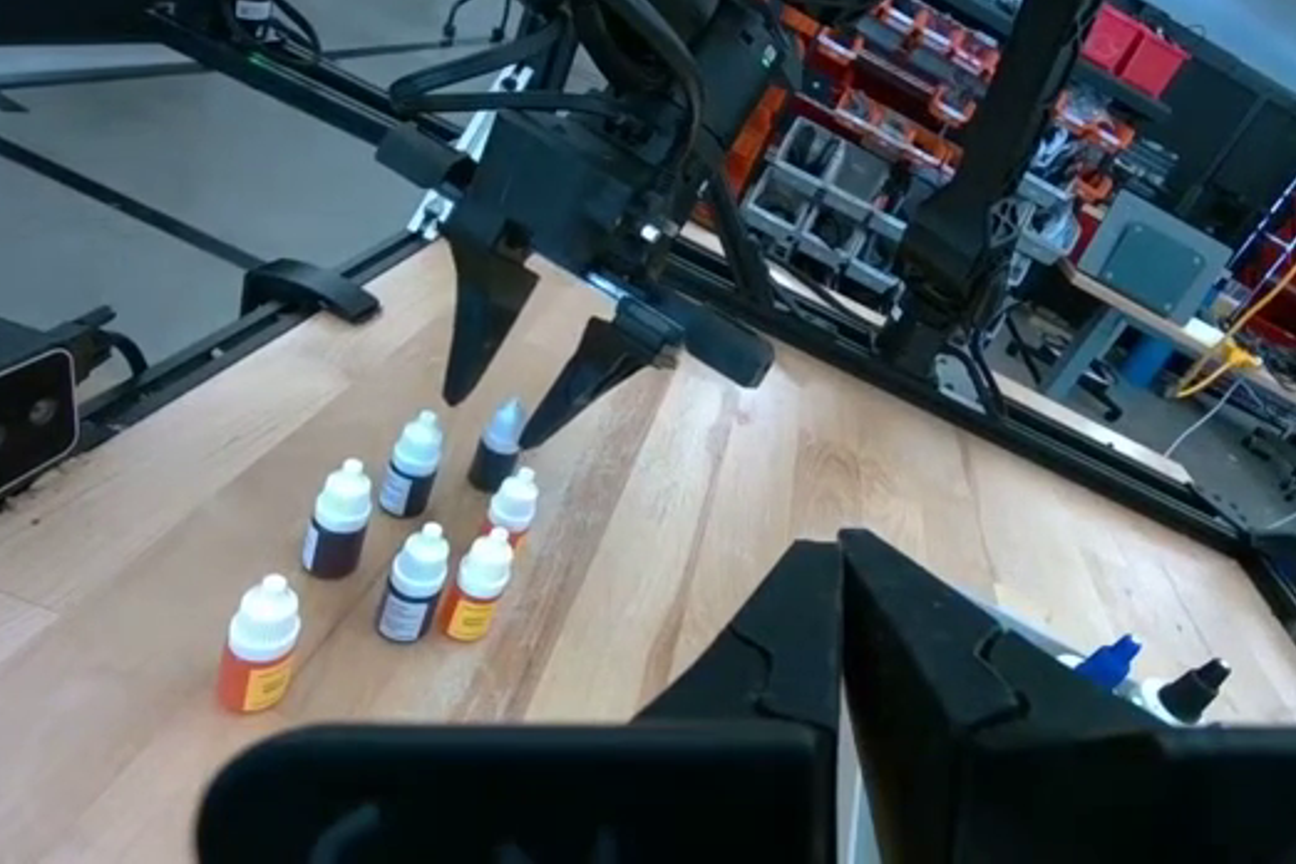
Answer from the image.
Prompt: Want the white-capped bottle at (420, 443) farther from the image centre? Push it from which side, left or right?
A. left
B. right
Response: B

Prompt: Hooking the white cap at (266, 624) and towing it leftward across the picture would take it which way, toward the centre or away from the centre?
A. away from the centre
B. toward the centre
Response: A

